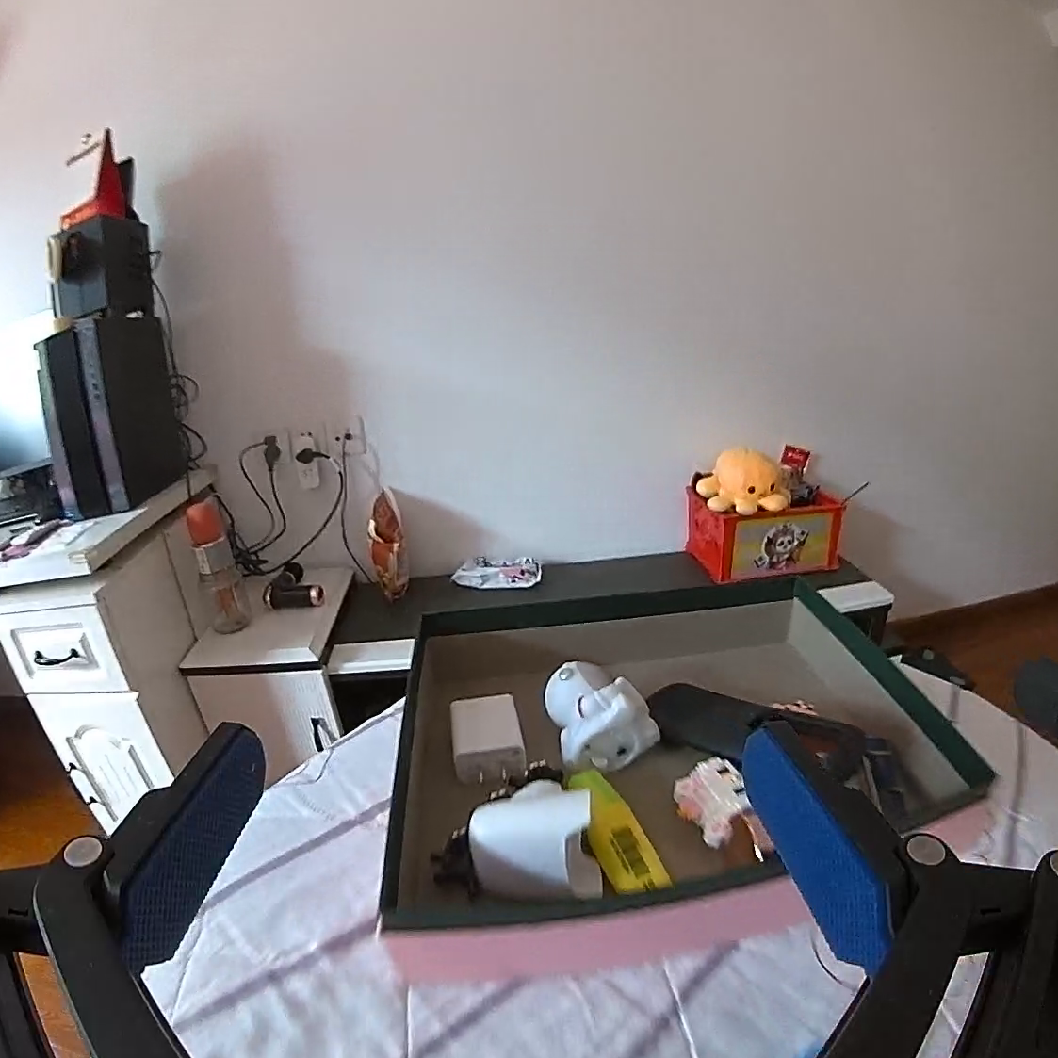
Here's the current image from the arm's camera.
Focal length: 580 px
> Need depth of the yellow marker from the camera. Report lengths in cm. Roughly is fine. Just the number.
25
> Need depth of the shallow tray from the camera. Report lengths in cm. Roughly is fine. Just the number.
24
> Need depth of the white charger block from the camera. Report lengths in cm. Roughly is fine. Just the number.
31
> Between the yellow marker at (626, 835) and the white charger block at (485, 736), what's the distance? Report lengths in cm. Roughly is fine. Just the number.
10
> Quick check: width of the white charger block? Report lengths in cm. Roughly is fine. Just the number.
4
